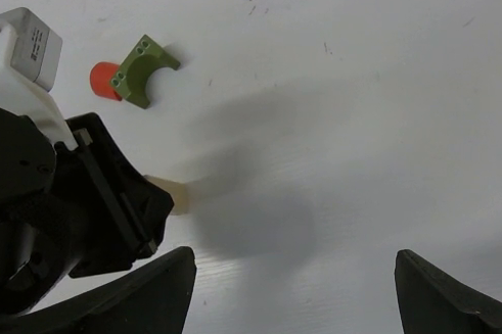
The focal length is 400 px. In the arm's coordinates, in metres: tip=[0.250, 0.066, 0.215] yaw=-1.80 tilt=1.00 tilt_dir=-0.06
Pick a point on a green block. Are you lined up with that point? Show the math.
Green block: pixel (148, 56)
Where the gripper would land if lowered vertically: (363, 252)
Error right in the picture ≈ -0.195 m
Error up in the picture ≈ 0.184 m
Picture right, in the arm's axes = (cos(yaw), sin(yaw)) = (cos(-1.80), sin(-1.80)) = (-0.227, -0.974)
Picture up, in the arm's axes = (-sin(yaw), cos(yaw)) = (0.974, -0.227)
Move = error right × picture right + error up × picture up = -0.195 × (-0.227, -0.974) + 0.184 × (0.974, -0.227) = (0.223, 0.148) m
Goal = tip + move = (0.250, 0.066) + (0.223, 0.148) = (0.473, 0.214) m
Length of the move = √(0.223² + 0.148²) = 0.268 m
Lined up (within 0.02 m)? 0.268 ≥ 0.02, so no
